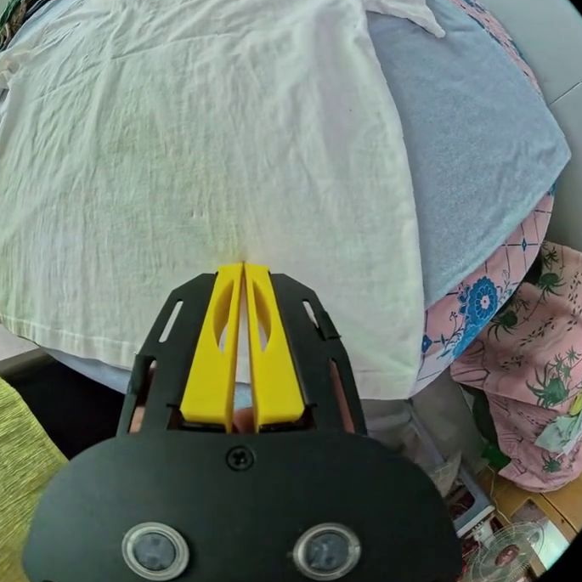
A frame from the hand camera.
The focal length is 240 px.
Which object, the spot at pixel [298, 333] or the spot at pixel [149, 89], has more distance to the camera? the spot at pixel [149, 89]
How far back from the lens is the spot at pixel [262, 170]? 18.7 cm
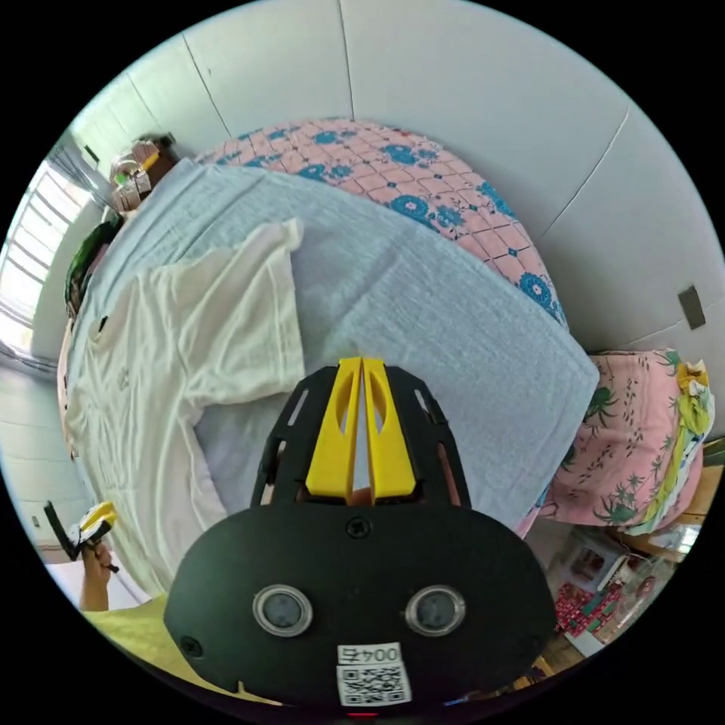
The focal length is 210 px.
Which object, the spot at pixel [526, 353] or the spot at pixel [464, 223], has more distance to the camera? the spot at pixel [464, 223]
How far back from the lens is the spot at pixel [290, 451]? 6.9 cm
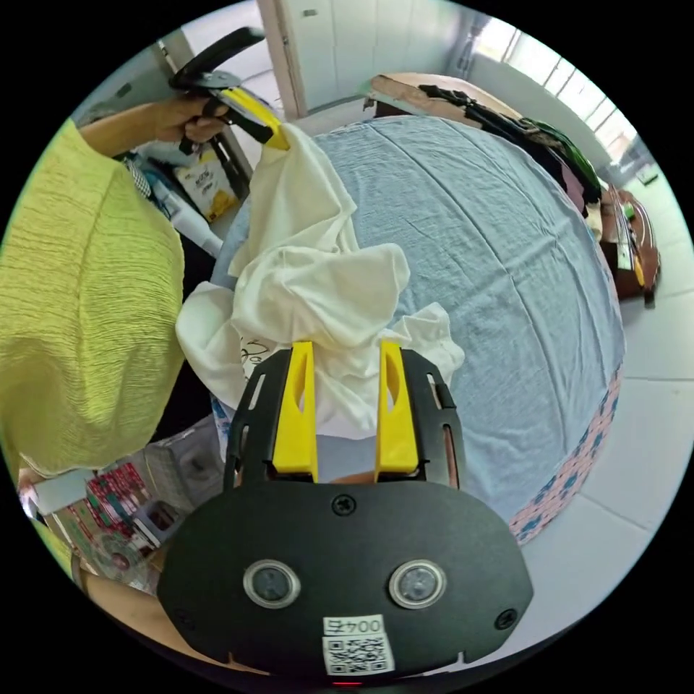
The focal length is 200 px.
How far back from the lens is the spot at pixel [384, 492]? 4.7 cm
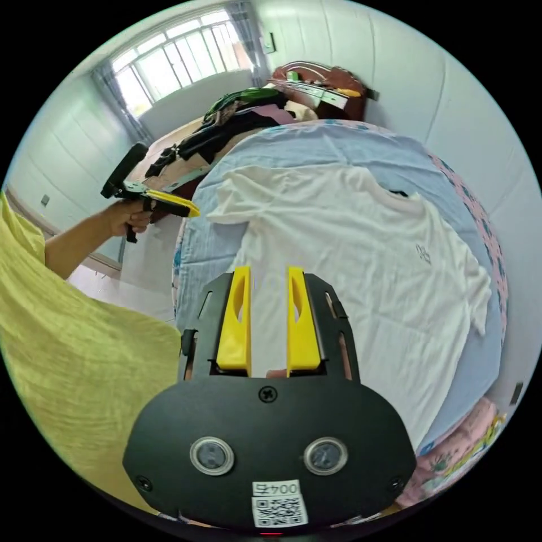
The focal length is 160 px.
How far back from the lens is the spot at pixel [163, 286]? 138.8 cm
